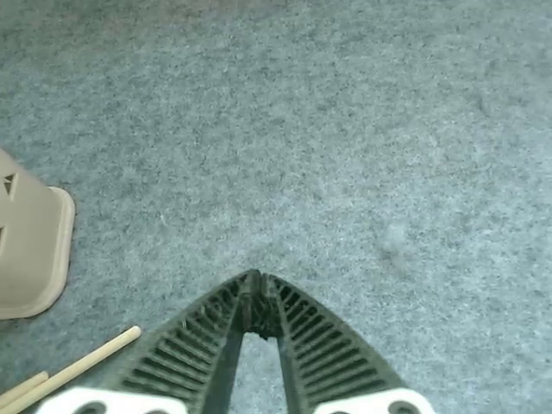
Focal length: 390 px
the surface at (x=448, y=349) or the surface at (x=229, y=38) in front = surface at (x=448, y=349)
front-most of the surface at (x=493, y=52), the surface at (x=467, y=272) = surface at (x=467, y=272)
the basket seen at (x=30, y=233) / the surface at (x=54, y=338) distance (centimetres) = 5.2
